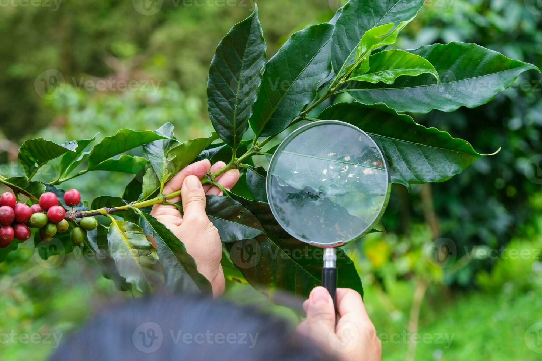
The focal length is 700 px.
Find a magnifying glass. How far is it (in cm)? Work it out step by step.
Pixel: (328, 188)
Opposite edges: (328, 120), (334, 302)
Span in pixels = √((334 - 328)² + (302 - 120)²) = 182 px
Physical span ≈ 14.2 cm
Depth = focal length × physical span / span in pixels = 700 × 14.2 / 182 = 54.6 cm
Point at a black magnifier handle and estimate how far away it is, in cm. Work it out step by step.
Pixel: (330, 274)
Opposite edges: (328, 248), (335, 312)
Span in pixels = √((335 - 328)² + (312 - 248)²) = 64 px
Physical span ≈ 4.4 cm
Depth = focal length × physical span / span in pixels = 700 × 4.4 / 64 = 48.1 cm
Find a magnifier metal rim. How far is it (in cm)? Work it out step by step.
Pixel: (287, 142)
Opposite edges: (296, 129), (358, 237)
Span in pixels = √((358 - 296)² + (237 - 129)²) = 125 px
Physical span ≈ 9.8 cm
Depth = focal length × physical span / span in pixels = 700 × 9.8 / 125 = 54.9 cm
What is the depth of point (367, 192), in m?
0.55
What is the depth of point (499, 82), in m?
0.52
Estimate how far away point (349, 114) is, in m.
0.55
